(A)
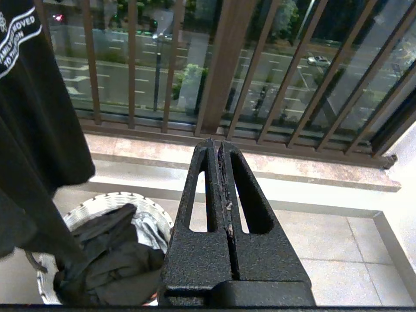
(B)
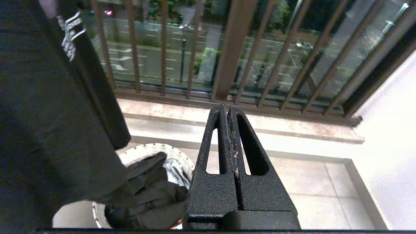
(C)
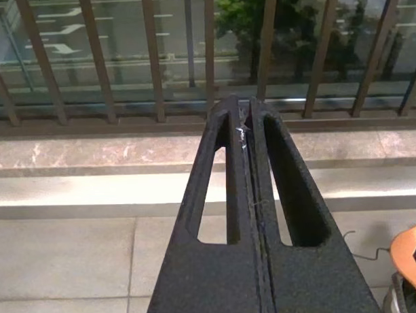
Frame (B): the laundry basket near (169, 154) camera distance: 88.6cm
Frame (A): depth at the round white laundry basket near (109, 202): 85.9cm
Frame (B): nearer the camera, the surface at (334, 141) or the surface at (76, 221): the surface at (76, 221)
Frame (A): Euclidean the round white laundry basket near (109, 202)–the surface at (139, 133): 32.3cm
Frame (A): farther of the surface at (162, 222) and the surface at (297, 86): the surface at (297, 86)
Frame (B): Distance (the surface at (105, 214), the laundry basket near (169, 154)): 30.9cm
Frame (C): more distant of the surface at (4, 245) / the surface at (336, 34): the surface at (4, 245)
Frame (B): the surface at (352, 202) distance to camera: 122.4cm
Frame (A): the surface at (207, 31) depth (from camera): 86.6cm
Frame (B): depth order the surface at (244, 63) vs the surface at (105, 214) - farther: the surface at (244, 63)
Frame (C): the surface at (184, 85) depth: 110.6cm
